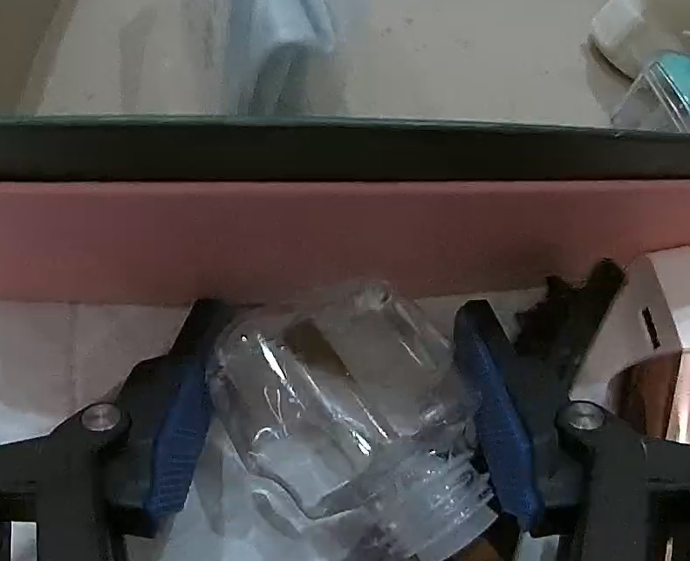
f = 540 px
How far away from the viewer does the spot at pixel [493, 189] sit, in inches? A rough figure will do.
4
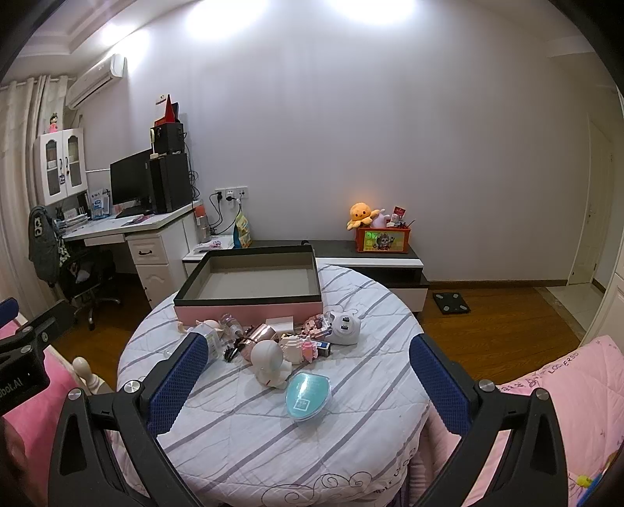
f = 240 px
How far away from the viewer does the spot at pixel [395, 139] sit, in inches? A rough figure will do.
52
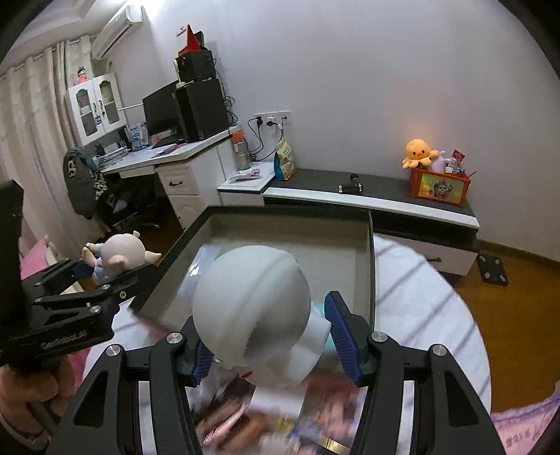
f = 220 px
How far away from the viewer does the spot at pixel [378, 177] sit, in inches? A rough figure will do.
47
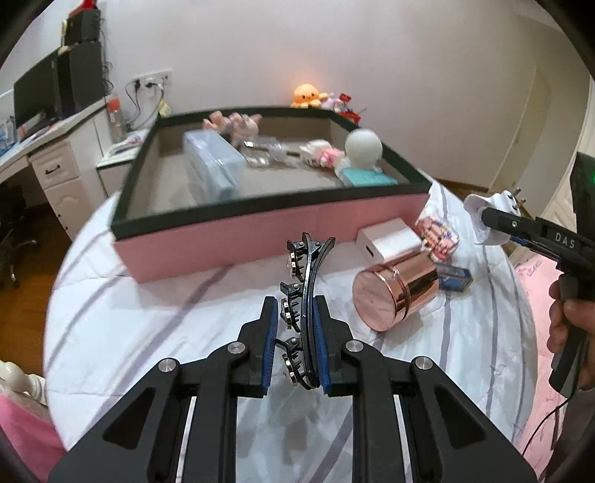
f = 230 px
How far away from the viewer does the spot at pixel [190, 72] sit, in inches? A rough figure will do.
35
